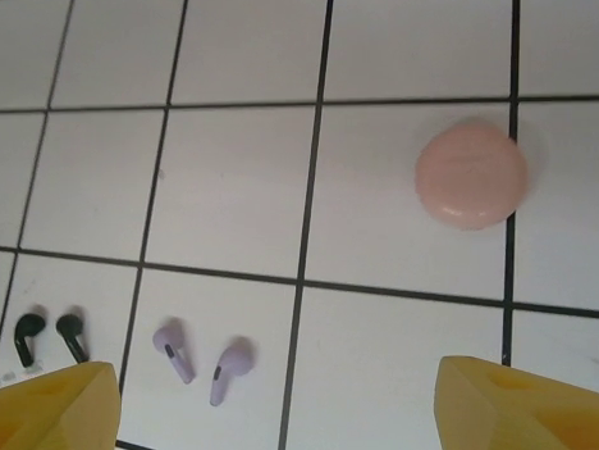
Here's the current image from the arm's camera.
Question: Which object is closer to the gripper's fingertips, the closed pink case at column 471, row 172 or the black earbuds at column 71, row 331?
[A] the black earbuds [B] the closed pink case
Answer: B

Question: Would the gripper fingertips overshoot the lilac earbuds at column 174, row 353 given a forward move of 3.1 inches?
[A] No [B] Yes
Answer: A

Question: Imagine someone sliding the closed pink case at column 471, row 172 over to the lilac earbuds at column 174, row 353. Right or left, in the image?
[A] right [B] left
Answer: B

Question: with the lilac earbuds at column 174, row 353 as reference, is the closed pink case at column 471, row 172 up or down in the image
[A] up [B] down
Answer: A

